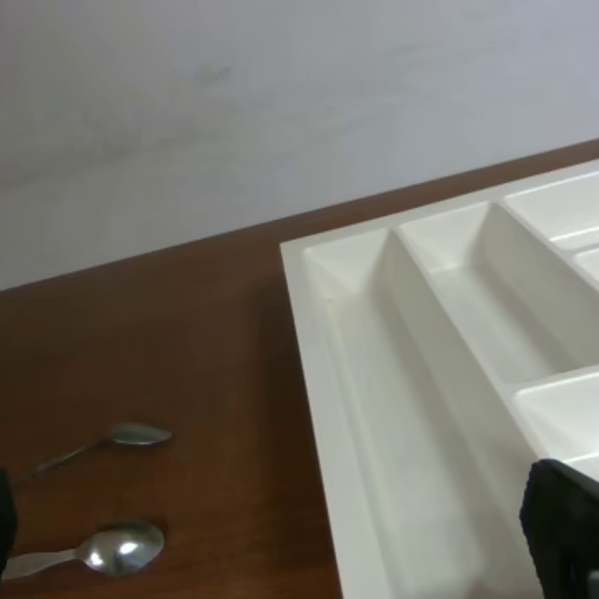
left or right from the jaws to the white container located at 554,316 - Right.
gap fingertips the spoon located at 125,546 - 223 millimeters.
remaining stroke from fingertips to the white container located at 554,316 - 239 millimeters.
